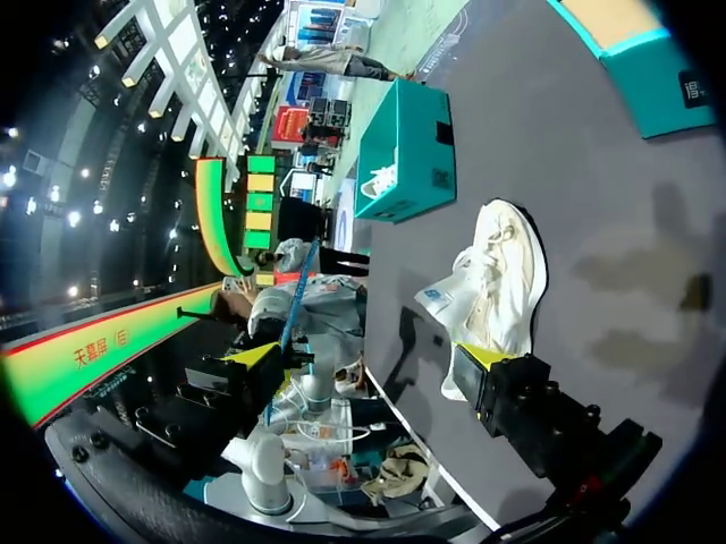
Q1. Of the spot at pixel (305, 175) and the spot at pixel (512, 332), which sits deeper in the scene?
A1. spot at pixel (305, 175)

Q2. How far is the spot at pixel (395, 404) from me, looking through this camera? Give it in cm.
A2. 69.3

Q3. Where along the depth axis is the spot at pixel (464, 121), counting from the camera? Give it in cm.
A3. 42.9

Q4. Please give distance of the spot at pixel (512, 332) from the spot at pixel (395, 404). Give it in cm.
A4. 59.3

Q5. Estimate depth: the spot at pixel (178, 342). Give it in cm.
A5. 519.5

Q6. what is distance of the spot at pixel (228, 124) to the camera
Give it in cm.
A6. 641.7

